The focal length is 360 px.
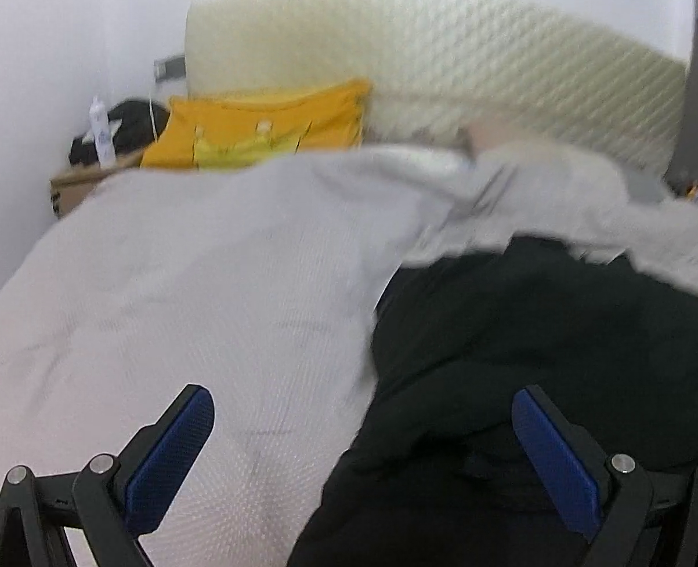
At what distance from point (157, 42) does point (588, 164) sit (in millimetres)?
1416

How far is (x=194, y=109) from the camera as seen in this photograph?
845 millimetres

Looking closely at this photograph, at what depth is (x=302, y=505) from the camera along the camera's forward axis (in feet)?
0.726

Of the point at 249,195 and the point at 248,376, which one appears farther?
the point at 249,195

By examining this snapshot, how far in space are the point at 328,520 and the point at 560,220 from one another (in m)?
0.556

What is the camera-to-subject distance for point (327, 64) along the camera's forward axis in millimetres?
882

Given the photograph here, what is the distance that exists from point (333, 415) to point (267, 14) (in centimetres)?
104.9

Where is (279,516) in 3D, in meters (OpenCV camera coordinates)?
(-0.050, 0.162, 0.210)

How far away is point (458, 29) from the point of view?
31.16 inches

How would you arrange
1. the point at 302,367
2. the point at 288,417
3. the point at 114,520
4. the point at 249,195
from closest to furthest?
the point at 114,520 < the point at 288,417 < the point at 302,367 < the point at 249,195

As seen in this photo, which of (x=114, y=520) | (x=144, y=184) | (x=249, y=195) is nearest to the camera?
(x=114, y=520)

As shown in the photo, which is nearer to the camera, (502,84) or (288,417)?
(288,417)

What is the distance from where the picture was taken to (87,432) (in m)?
0.242

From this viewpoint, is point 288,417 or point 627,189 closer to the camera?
point 288,417

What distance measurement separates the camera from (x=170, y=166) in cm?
74.9

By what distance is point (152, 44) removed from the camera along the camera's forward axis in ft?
3.091

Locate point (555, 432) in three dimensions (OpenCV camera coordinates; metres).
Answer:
(0.053, 0.039, 0.077)

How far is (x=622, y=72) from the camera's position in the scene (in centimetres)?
74.4

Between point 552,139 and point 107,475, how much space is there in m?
1.199

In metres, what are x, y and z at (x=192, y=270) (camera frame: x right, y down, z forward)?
(-0.192, -0.016, 0.414)

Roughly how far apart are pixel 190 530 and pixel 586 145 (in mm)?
1283

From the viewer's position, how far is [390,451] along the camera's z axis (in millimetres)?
184

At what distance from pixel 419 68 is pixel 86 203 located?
0.904 meters
